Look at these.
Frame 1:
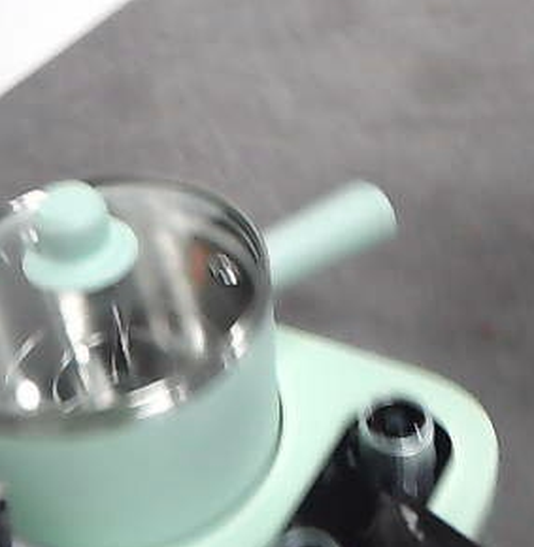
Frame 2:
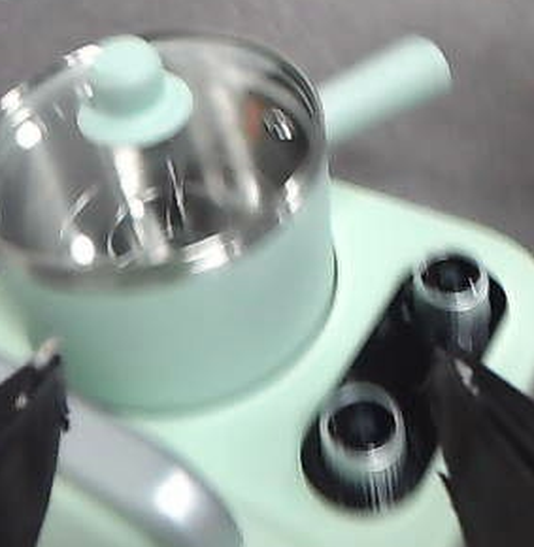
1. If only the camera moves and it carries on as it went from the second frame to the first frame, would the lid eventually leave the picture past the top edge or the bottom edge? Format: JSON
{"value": "the bottom edge"}
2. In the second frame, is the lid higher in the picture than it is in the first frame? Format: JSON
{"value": "yes"}
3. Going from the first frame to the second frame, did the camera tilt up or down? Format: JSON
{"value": "down"}
